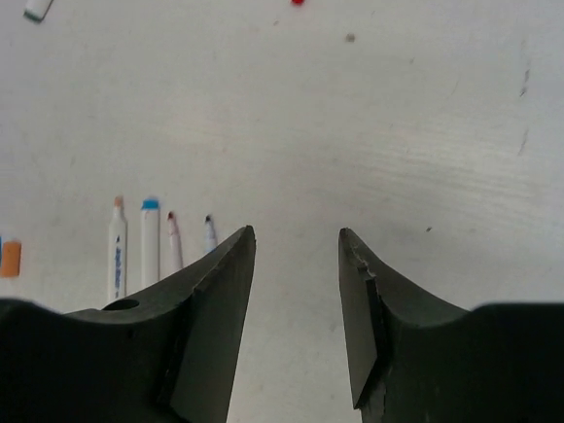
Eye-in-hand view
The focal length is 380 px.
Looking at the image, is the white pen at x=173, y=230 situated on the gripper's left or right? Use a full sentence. To center on the white pen at x=173, y=230, the arm must translate left.
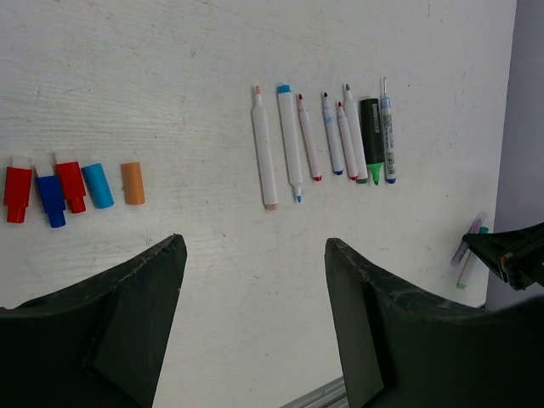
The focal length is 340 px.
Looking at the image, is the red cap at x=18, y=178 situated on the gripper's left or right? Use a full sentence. To center on the red cap at x=18, y=178, the arm must translate left.
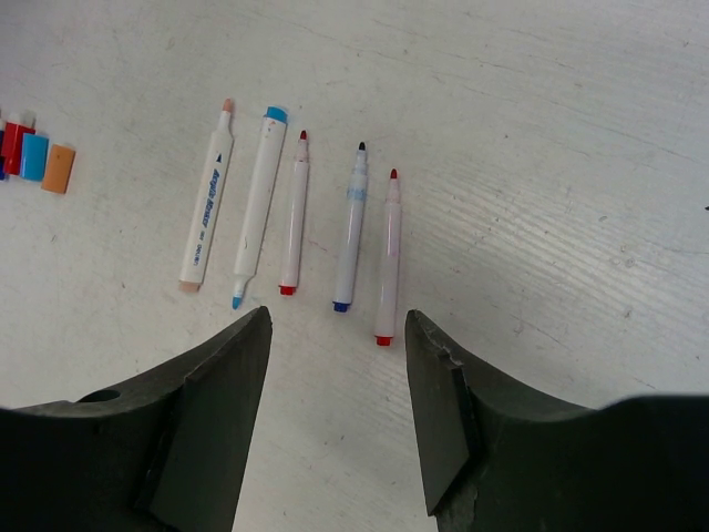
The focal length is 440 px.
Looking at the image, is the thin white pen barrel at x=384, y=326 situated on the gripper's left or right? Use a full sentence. To center on the thin white pen barrel at x=384, y=326, the arm must translate right.
